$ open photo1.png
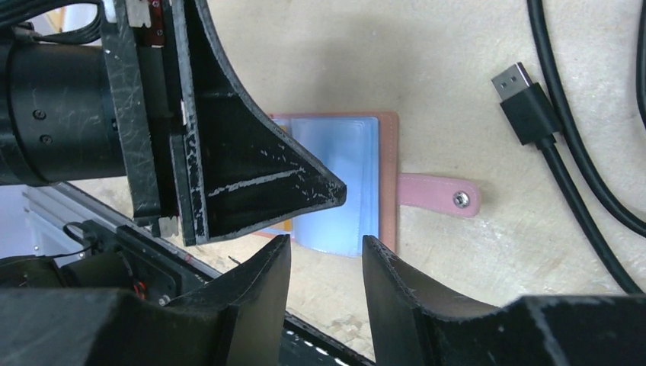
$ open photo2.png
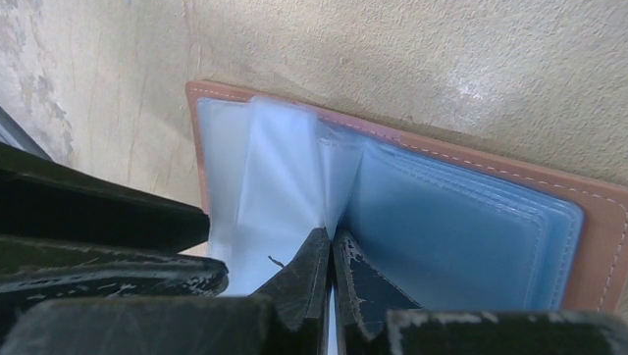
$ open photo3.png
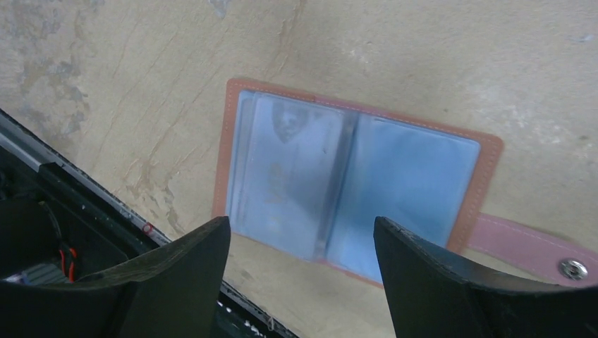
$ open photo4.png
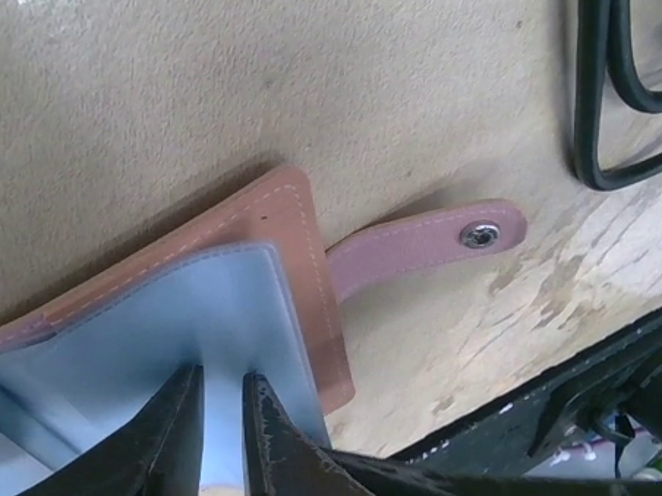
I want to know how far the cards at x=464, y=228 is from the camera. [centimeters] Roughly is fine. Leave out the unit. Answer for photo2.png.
11

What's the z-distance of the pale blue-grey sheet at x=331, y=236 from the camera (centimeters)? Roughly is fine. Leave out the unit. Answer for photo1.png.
25

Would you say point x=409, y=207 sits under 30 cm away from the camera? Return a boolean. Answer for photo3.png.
True

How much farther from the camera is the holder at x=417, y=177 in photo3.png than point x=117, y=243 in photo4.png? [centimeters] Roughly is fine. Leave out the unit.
4

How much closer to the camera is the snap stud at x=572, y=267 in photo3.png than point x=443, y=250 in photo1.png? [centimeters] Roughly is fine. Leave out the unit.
6

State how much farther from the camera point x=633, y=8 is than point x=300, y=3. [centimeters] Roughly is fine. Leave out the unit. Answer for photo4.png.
7

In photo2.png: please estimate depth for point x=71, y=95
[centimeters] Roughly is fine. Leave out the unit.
28

